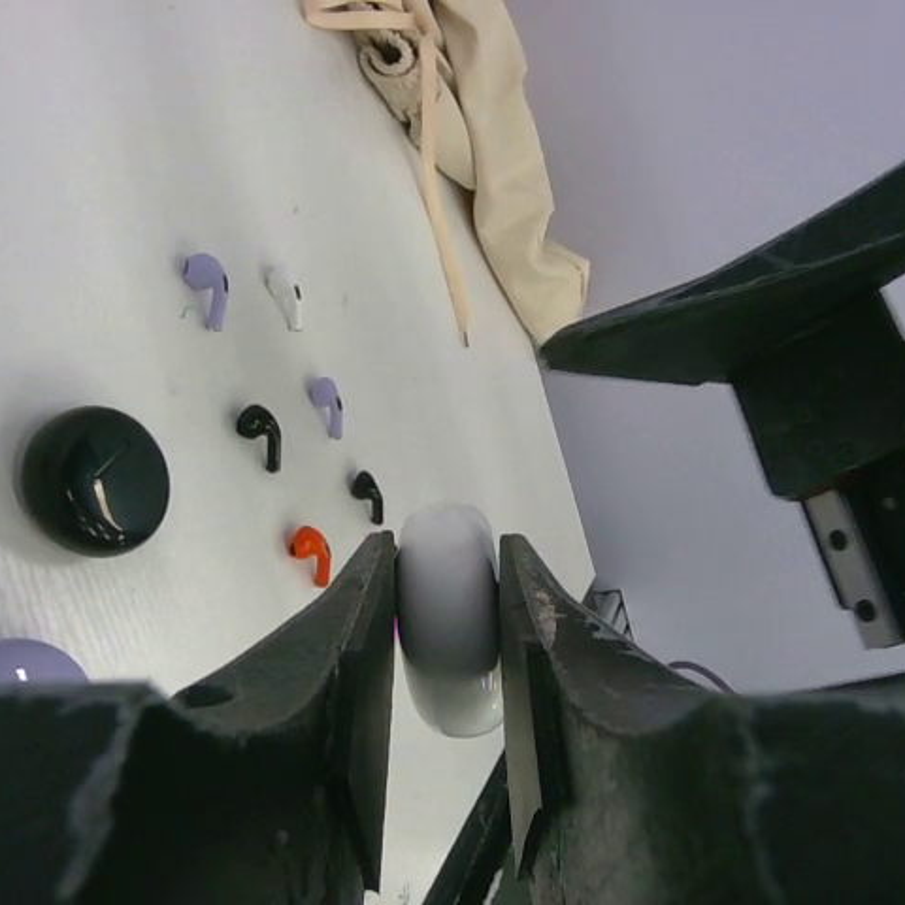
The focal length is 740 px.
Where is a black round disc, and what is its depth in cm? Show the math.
Pixel: (93, 479)
Edge pixels: (21, 481), (168, 481)
Span in the image = 168 − 21 = 147 px
Physical span ≈ 4.5 cm
Distance = focal length × physical span ÷ span in the image = 740 × 4.5 ÷ 147 = 22.7 cm
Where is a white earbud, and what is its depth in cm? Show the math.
Pixel: (285, 291)
Edge pixels: (271, 267), (302, 323)
Span in the image = √((302 − 271)² + (323 − 267)²) = 64 px
Physical span ≈ 3.2 cm
Distance = focal length × physical span ÷ span in the image = 740 × 3.2 ÷ 64 = 37.0 cm
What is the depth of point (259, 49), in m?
0.408
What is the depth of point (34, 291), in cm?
24.3
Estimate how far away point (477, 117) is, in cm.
60.4
